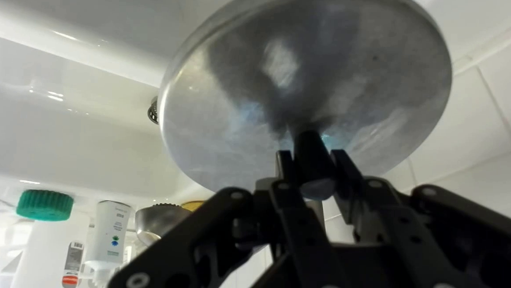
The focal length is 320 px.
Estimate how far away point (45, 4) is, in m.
0.364
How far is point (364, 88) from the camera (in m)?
0.156
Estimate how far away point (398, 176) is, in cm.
43.1
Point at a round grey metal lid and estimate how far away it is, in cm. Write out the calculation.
Location: (390, 80)
Edge pixels: (159, 95), (451, 65)
Apparent span = √((451 - 159)² + (95 - 65)²) = 294 px
Actual span ≈ 13.9 cm
Depth = focal length × actual span / apparent span = 320 × 13.9 / 294 = 15.1 cm
